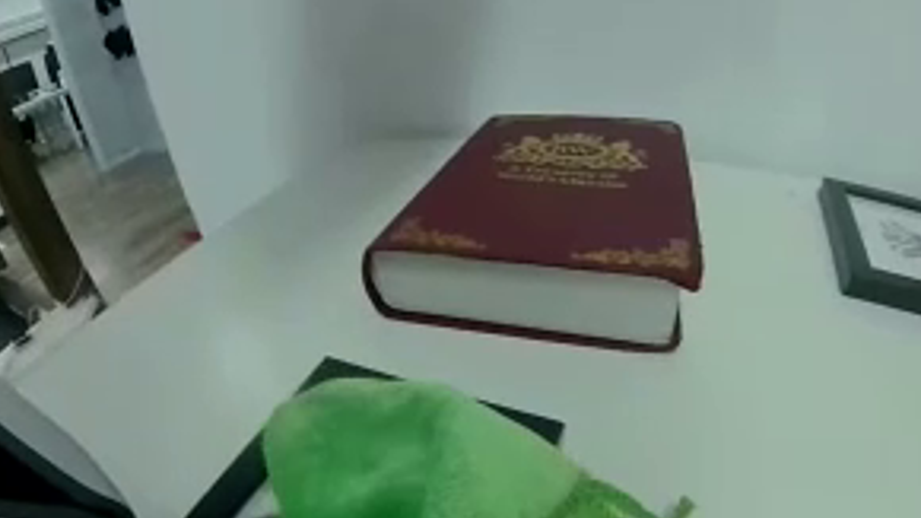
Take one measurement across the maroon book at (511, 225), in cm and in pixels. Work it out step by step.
Physical size ≈ 14.7 cm
Edges: (398, 217), (696, 238)
Apparent size = √((696 − 398)² + (238 − 217)²) = 299 px
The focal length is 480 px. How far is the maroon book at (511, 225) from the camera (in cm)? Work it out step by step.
Distance = focal length × physical size / apparent size = 480 × 14.7 / 299 = 23.6 cm
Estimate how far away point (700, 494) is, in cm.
15.9
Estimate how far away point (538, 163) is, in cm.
28.8
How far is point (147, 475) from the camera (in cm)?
18.2
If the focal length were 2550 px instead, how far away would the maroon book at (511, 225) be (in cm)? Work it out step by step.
Distance = focal length × physical size / apparent size = 2550 × 14.7 / 299 = 125.4 cm
